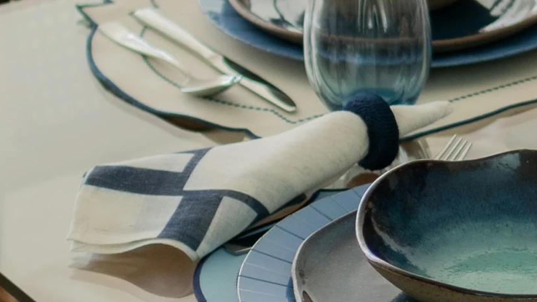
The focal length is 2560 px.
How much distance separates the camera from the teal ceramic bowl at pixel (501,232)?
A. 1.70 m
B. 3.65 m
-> A
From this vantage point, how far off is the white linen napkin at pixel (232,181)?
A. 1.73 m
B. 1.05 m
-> A
